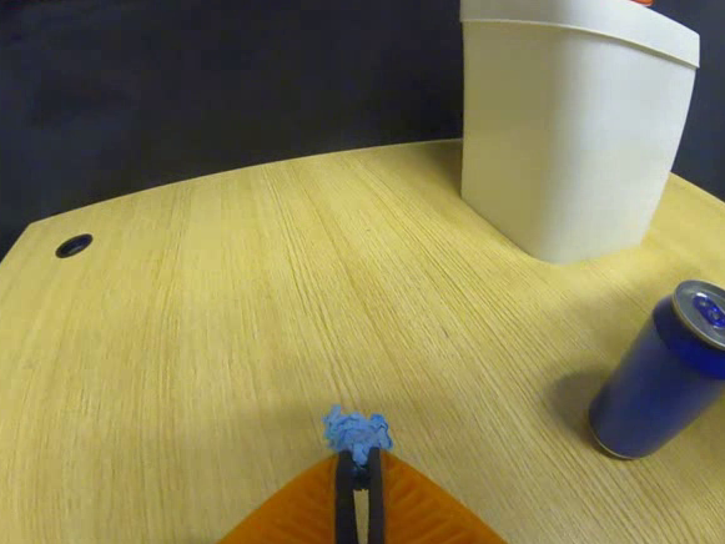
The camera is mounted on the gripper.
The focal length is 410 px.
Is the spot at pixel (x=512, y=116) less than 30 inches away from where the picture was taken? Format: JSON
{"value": true}
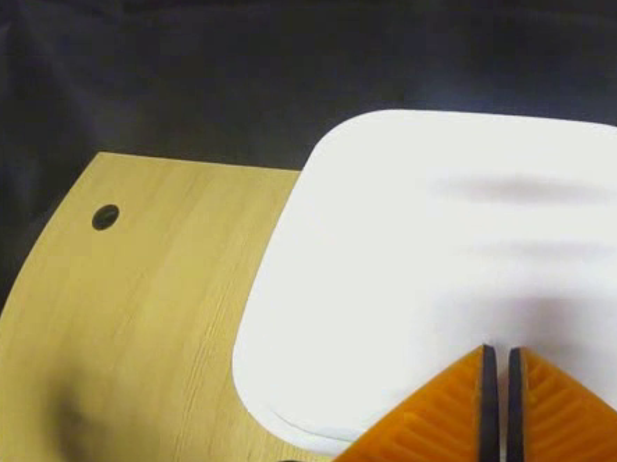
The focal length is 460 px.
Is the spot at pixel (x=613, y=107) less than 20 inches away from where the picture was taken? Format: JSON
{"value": true}
